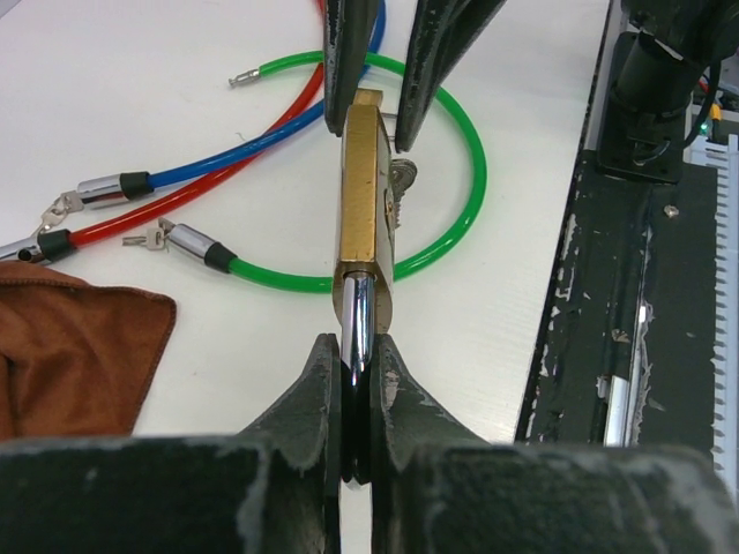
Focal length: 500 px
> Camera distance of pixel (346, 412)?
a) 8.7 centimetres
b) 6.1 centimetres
a
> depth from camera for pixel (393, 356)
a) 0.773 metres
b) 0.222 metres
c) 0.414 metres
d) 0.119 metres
d
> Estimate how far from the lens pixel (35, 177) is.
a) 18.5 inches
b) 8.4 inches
a
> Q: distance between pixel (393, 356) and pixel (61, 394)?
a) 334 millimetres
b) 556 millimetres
a
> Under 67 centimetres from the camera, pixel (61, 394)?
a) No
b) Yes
b
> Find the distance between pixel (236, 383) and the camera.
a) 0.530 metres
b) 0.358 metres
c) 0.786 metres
b
